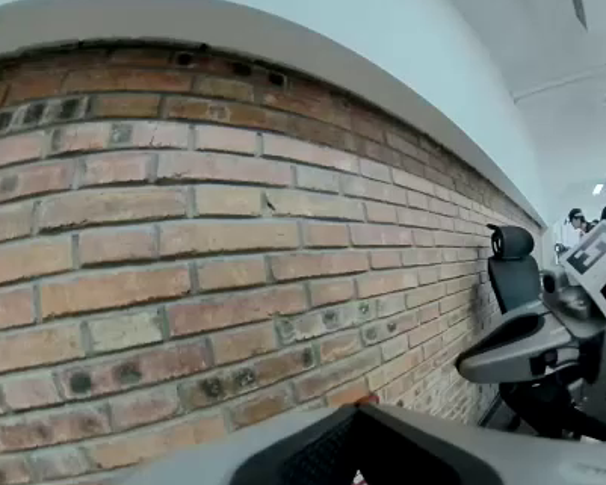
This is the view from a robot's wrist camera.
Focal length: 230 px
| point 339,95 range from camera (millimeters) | 567 |
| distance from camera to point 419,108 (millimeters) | 554 |
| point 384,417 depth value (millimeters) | 73 |
